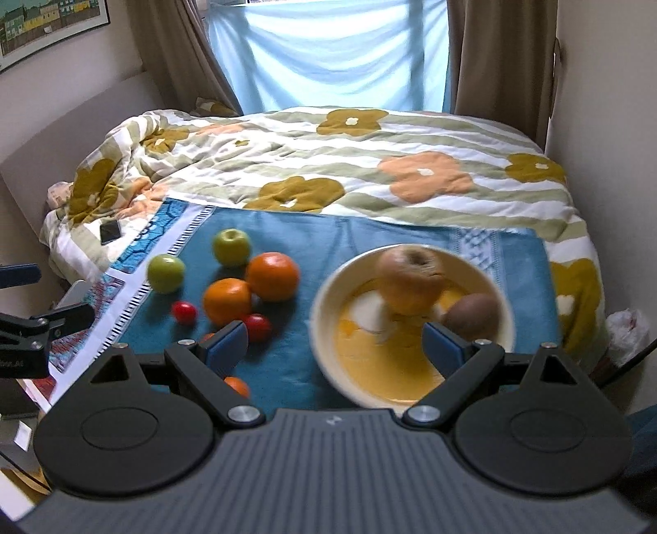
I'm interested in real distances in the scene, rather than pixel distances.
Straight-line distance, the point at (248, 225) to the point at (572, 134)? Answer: 1231 millimeters
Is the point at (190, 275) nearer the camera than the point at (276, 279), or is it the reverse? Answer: the point at (276, 279)
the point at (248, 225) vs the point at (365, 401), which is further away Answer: the point at (248, 225)
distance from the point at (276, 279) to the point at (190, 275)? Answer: 158 millimeters
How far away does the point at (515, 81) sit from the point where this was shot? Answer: 1043 millimeters
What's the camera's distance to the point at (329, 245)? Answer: 412 millimeters
